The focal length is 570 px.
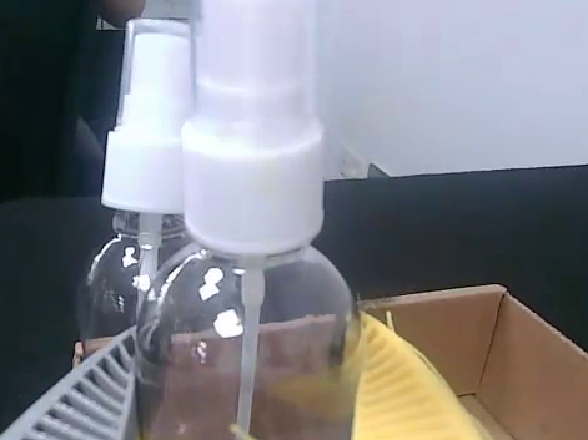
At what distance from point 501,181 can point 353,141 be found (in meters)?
0.864

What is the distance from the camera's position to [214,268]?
0.094 m

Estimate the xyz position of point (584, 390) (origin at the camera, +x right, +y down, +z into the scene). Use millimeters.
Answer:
(89, 53, 183)

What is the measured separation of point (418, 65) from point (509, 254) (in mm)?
791

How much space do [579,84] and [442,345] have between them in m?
0.717

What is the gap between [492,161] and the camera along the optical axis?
37.88 inches

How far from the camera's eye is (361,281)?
0.340 metres

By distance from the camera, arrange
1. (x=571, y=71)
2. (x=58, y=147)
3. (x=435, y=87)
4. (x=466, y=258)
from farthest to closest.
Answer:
(x=435, y=87), (x=571, y=71), (x=58, y=147), (x=466, y=258)

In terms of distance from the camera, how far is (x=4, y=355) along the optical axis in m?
0.248

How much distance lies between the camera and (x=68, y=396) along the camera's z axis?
0.093 metres

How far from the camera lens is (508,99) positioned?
0.918 metres

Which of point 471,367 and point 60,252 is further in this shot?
point 60,252

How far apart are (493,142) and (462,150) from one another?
0.074 metres

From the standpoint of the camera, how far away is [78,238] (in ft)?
1.146

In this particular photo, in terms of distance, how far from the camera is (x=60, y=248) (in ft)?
1.103

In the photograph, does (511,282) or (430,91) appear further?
(430,91)

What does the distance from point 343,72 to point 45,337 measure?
1182mm

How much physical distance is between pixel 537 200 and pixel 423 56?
683 mm

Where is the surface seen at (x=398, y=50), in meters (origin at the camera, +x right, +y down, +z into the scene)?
(0.206, -0.336, 1.153)

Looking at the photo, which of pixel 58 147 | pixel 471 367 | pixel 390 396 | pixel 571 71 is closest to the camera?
pixel 390 396

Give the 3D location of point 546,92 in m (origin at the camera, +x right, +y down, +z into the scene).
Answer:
(0.360, -0.183, 0.855)

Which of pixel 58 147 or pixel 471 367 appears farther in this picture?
pixel 58 147

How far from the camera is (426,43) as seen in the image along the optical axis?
42.47 inches
